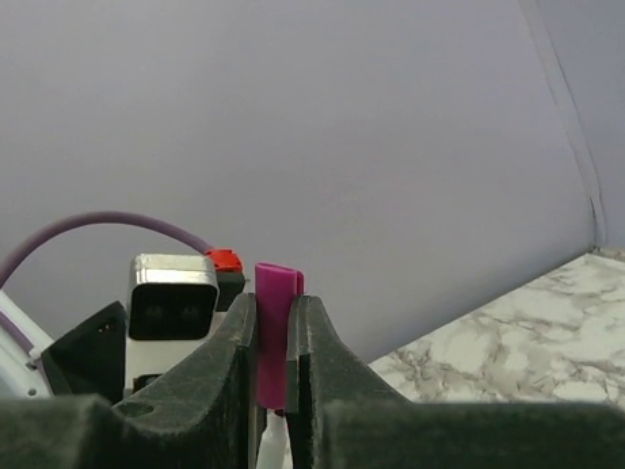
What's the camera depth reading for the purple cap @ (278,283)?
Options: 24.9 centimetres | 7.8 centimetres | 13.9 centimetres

13.9 centimetres

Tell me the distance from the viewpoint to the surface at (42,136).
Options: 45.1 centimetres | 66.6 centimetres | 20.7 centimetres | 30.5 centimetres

66.6 centimetres

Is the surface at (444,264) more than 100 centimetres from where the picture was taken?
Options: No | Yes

No

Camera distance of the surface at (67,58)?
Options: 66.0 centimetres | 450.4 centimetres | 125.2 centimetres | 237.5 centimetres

66.0 centimetres

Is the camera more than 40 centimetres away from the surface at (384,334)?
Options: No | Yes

Yes

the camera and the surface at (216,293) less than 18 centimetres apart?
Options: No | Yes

No

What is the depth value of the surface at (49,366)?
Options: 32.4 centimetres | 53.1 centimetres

32.4 centimetres

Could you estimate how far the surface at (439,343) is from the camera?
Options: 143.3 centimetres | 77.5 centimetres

77.5 centimetres

